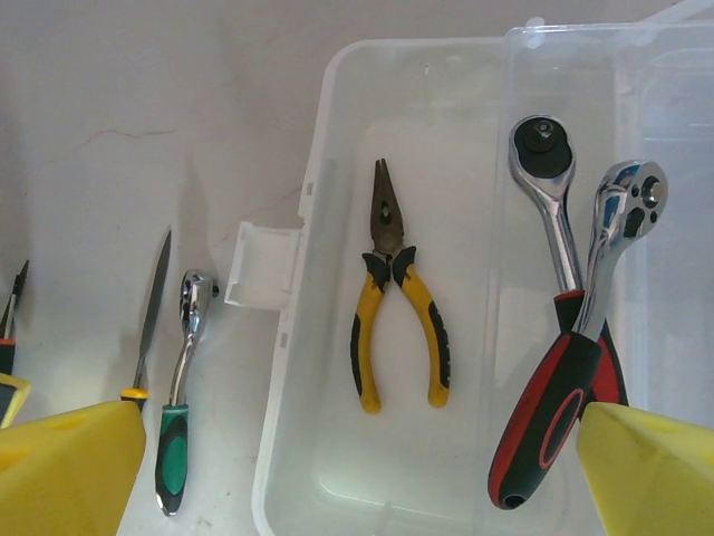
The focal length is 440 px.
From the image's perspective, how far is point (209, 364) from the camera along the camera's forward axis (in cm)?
29.3

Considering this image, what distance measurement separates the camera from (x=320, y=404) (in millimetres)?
269

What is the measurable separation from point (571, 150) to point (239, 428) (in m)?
0.245

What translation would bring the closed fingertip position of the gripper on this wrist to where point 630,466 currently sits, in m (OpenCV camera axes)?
(0.048, 0.002, -0.016)

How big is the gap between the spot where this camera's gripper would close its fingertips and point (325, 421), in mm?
183

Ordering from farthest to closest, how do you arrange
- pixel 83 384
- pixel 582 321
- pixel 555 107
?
pixel 83 384 → pixel 555 107 → pixel 582 321

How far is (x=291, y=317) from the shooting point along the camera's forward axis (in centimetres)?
21.5

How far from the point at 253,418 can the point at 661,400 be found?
0.773 ft

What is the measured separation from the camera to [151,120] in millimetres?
355

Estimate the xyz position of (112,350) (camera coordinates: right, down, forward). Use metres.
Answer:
(-0.173, 0.058, 0.310)

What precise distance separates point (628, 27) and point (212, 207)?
26.9 cm

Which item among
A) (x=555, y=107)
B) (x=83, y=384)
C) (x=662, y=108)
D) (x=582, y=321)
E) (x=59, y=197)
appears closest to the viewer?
(x=582, y=321)

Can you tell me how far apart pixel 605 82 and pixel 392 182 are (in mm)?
132

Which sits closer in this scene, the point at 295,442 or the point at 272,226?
the point at 295,442

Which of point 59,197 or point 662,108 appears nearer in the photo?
point 662,108

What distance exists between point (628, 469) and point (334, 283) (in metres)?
0.218

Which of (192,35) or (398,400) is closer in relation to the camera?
(398,400)

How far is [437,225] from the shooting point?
0.282 meters

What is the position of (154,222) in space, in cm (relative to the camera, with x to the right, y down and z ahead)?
(-15.1, -3.4, 33.0)

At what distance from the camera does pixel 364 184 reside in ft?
0.984

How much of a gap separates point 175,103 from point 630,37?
12.38 inches

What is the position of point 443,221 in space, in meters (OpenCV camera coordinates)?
(0.057, -0.030, 0.282)

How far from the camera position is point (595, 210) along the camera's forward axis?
0.607ft

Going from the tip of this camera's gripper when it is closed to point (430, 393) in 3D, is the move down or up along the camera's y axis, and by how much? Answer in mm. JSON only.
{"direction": "down", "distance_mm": 38}

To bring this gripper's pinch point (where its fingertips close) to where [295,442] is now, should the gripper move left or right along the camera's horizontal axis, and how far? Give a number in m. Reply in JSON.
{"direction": "left", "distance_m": 0.033}

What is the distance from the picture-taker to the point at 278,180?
12.50 inches

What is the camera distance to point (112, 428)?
0.084 metres
